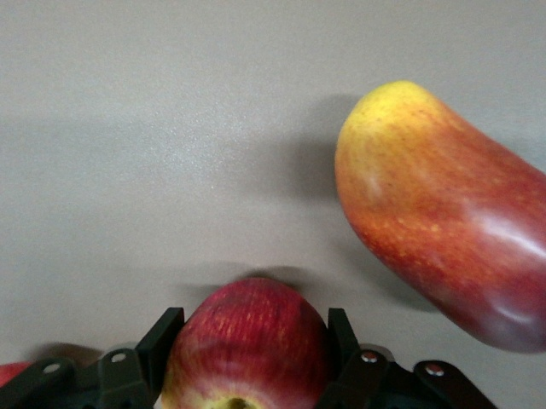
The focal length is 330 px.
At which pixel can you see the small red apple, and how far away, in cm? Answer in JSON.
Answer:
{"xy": [247, 342], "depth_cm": 11.7}

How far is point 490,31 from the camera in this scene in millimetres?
149

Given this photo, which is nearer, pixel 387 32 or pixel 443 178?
pixel 443 178

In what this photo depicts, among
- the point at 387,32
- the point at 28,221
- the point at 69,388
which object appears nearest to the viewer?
the point at 69,388

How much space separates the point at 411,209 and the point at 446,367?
51 mm

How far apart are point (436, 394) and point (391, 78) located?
0.427ft

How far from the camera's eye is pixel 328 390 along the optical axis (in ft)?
0.288

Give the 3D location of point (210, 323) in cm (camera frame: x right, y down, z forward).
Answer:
(-2.5, 4.4, 12.4)

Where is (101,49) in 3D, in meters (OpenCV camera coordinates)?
(-0.088, -0.080, 0.165)

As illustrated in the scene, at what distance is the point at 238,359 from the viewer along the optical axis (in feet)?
0.372

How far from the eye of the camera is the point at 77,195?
0.176 meters

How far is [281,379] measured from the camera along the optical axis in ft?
0.369

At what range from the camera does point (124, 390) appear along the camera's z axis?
0.088 metres

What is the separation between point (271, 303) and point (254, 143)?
78 mm

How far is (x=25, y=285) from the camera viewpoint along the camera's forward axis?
186mm

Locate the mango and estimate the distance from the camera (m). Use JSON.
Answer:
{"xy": [444, 221], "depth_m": 0.110}

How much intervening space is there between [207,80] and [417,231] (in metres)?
0.119

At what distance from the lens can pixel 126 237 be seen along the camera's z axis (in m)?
0.177

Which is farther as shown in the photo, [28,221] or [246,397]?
[28,221]
